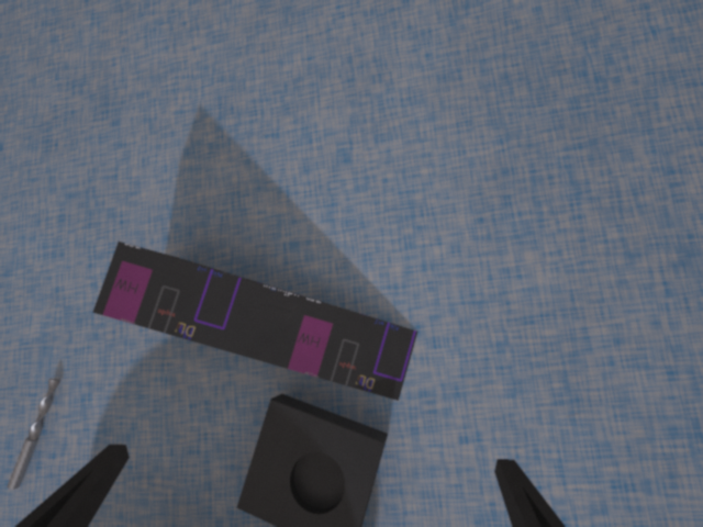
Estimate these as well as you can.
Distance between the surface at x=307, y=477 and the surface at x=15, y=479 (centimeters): 20.0
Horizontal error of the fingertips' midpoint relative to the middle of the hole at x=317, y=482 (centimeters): 5.9
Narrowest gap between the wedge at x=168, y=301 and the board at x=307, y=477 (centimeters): 1.9
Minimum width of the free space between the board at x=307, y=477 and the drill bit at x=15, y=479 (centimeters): 15.1
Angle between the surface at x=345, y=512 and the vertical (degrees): 90
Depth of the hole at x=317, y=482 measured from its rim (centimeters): 0.7
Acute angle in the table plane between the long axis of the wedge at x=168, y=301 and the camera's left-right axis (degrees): 17
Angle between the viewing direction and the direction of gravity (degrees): 14
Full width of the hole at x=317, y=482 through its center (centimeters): 3.0
